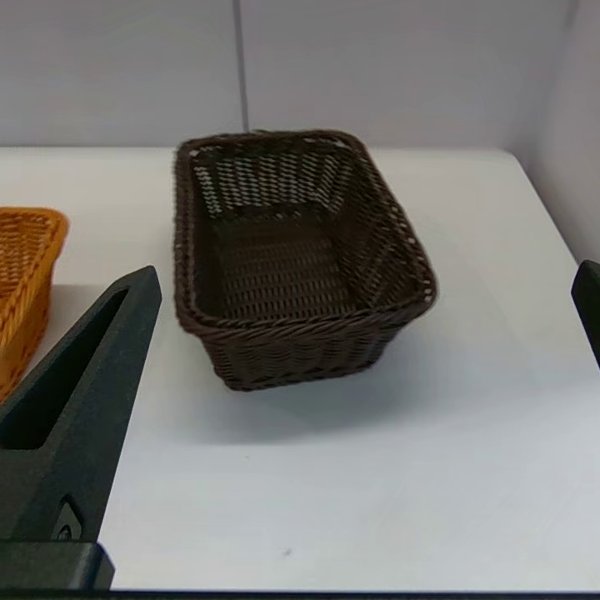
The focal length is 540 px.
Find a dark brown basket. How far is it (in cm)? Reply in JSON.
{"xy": [305, 276], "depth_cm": 55.1}
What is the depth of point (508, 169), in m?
0.729
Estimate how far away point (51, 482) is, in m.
0.072
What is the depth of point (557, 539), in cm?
35.3
